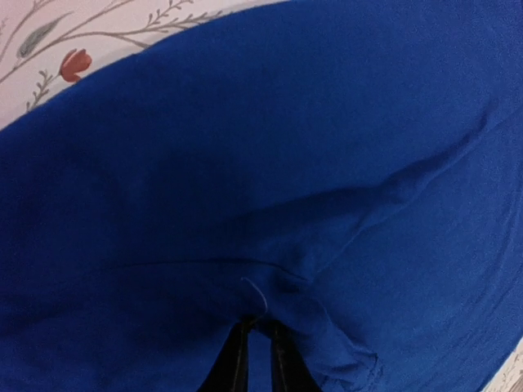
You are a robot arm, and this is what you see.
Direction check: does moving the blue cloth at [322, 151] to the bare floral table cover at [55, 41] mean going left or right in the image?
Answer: Left.
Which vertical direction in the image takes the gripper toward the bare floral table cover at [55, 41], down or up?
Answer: Up.
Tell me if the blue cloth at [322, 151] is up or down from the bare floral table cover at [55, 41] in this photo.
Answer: Down.
